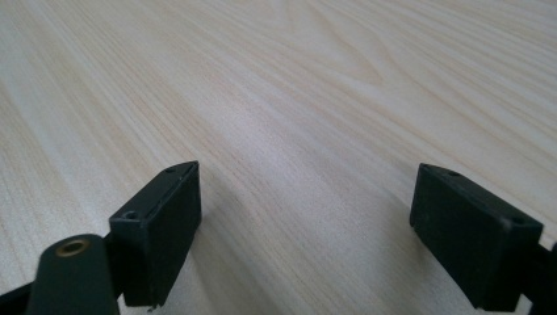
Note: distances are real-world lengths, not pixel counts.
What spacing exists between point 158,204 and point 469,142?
122 mm

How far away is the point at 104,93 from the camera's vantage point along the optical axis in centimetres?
13.3

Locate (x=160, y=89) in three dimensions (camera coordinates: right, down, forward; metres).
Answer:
(-0.055, -0.032, 0.134)

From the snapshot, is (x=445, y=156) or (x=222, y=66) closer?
(x=445, y=156)

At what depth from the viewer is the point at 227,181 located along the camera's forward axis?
0.362 ft

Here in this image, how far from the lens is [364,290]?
91 mm

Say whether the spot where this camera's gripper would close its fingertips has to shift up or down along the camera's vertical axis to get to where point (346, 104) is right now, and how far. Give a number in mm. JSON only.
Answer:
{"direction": "up", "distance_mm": 31}

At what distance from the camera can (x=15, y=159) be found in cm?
11.6

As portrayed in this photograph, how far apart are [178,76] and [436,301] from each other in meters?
0.139

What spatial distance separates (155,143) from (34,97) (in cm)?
6.7

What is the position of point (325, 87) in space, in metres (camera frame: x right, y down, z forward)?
(0.022, -0.033, 0.134)

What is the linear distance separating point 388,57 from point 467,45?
44 mm

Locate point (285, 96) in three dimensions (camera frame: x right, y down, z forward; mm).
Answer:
(4, -28, 131)

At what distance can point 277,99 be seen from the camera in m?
0.131

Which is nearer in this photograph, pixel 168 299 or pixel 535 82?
pixel 168 299

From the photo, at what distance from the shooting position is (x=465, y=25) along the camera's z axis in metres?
0.157

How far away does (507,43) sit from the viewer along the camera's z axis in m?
0.149

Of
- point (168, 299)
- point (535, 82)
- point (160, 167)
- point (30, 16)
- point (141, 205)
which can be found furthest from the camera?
point (30, 16)

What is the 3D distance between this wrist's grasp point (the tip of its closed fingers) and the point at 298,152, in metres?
0.009

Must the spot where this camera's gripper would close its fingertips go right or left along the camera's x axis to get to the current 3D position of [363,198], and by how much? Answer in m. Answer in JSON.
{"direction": "right", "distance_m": 0.023}

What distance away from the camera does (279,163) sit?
11.4cm

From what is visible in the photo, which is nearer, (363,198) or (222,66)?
(363,198)

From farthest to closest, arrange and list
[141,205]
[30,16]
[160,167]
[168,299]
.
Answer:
[30,16]
[160,167]
[168,299]
[141,205]

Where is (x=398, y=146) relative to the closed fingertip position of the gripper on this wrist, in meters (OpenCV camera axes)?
(0.041, -0.011, 0.006)

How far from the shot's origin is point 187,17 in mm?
160

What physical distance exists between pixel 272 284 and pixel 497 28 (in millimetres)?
177

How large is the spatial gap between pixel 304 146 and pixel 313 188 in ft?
0.062
